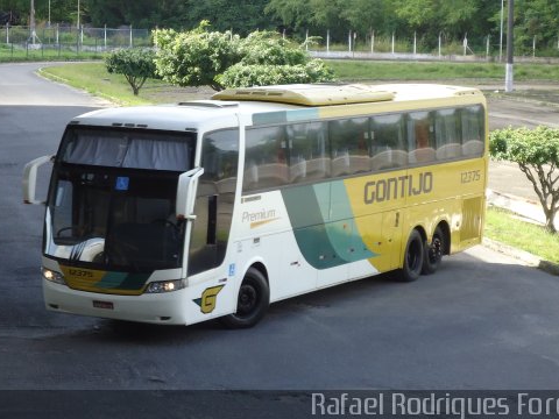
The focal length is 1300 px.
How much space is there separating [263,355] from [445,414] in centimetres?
311

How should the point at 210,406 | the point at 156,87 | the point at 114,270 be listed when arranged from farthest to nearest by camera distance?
1. the point at 156,87
2. the point at 114,270
3. the point at 210,406

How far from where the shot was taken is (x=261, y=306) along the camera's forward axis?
1681cm

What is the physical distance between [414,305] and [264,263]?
2.76 metres

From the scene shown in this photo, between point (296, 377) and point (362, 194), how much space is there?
5.94 m

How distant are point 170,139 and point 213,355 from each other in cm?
269

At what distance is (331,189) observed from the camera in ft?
60.9

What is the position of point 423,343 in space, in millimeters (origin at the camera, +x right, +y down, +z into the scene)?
(1754, 1641, 15864)

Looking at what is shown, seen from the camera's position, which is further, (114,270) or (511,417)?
(114,270)

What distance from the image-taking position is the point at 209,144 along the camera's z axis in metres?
15.8

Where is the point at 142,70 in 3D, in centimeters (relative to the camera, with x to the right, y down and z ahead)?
(-625, -636, 5912)

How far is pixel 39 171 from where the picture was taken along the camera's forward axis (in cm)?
3250

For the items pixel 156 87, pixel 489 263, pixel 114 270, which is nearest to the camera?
pixel 114 270

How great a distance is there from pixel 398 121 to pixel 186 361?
7.30m

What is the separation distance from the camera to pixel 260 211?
1686 centimetres

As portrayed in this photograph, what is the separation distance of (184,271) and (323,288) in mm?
3680

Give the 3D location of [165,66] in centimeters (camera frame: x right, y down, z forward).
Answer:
(-398, -500, 4533)

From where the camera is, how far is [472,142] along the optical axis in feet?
74.8

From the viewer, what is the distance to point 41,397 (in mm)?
12537

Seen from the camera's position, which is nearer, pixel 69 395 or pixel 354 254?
pixel 69 395

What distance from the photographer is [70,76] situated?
72816mm

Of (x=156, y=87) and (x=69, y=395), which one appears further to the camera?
(x=156, y=87)

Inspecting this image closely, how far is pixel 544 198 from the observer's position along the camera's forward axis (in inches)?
1066
